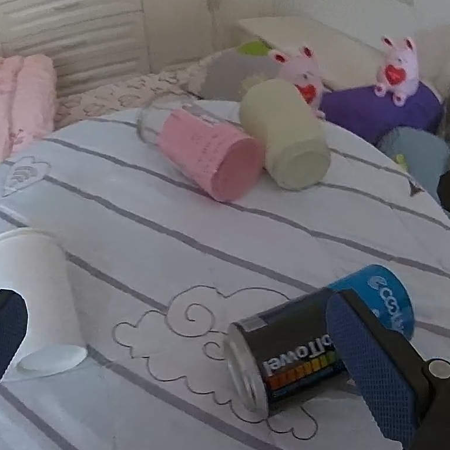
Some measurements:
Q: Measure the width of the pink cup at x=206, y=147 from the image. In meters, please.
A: Probably around 0.061 meters.
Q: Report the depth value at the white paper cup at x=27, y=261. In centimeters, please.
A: It's about 23.3 centimeters away.
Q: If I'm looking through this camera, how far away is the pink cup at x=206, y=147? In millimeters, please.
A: About 318 millimeters from the camera.
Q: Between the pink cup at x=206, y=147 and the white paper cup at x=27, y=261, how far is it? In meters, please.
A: Estimated: 0.178 meters.
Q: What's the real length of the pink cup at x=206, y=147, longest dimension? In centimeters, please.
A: Roughly 10.6 centimeters.
